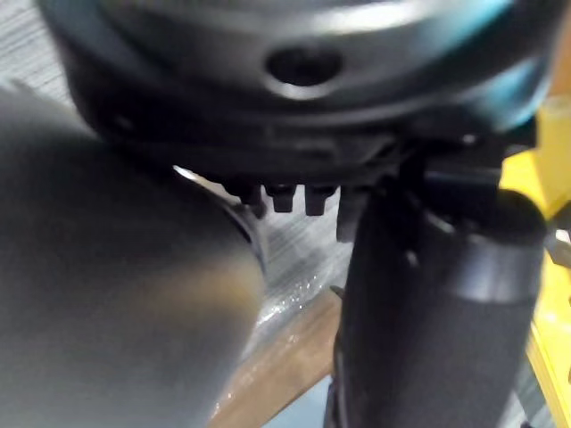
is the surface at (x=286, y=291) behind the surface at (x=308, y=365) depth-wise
Yes.
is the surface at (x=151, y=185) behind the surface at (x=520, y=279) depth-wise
Yes.
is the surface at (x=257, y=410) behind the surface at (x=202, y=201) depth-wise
Yes.
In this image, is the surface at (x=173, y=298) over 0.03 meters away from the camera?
Yes.
